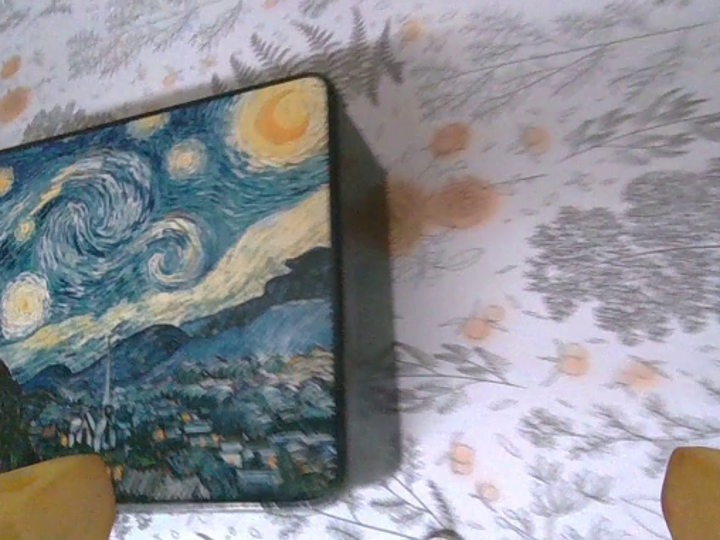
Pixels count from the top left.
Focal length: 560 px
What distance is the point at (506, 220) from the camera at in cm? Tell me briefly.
Estimated at 28.4 centimeters.
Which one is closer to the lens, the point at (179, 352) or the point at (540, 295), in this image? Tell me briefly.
The point at (179, 352).
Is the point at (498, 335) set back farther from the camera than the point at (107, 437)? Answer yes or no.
yes
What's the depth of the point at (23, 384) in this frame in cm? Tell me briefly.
It's about 24.8 centimeters away.
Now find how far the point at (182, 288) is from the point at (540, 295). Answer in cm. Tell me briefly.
Just about 16.6 centimeters.
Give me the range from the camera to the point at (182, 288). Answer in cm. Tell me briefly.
The camera is 23.3 centimeters from the point at (182, 288).
